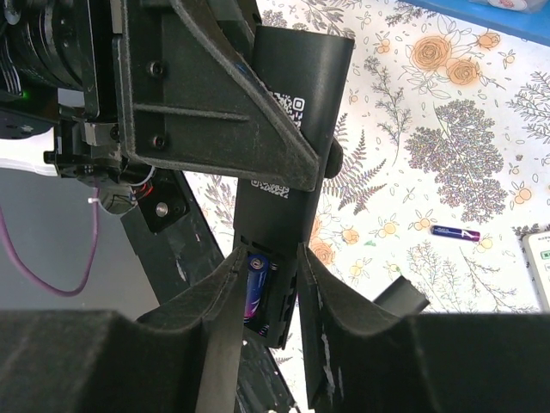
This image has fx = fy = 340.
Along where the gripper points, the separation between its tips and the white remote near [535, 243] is 0.095 m.
